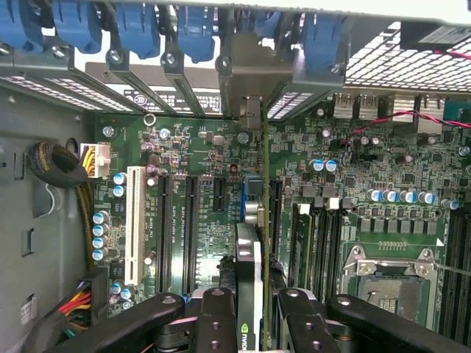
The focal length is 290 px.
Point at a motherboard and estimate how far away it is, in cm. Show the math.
Pixel: (360, 207)
Endpoints: (95, 201), (449, 217)
Size in pixels = sqrt((449 - 95)^2 + (217 - 201)^2) = 354 px
True size: about 27.3 cm
Distance = focal length * true size / size in pixels = 290 * 27.3 / 354 = 22.4 cm
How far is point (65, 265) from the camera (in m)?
0.195
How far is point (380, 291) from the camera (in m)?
0.225
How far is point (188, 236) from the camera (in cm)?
22.0
